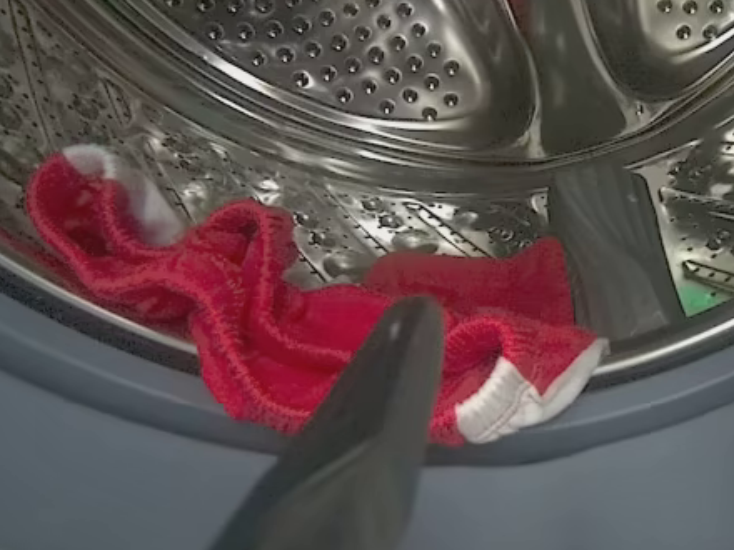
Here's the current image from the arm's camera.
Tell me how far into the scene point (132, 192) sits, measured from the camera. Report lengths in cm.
I'd say 28.3cm.
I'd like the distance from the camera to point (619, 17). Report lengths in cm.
44.2cm or so.
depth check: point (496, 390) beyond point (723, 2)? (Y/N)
N
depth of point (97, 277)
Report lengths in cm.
I'd say 25.4cm.
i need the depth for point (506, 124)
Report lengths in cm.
48.4cm, roughly.
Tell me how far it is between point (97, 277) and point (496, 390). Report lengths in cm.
Estimated: 11.5cm.
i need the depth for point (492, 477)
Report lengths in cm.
About 23.0cm from the camera.
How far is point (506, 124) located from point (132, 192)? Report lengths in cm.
About 26.0cm, straight-line.
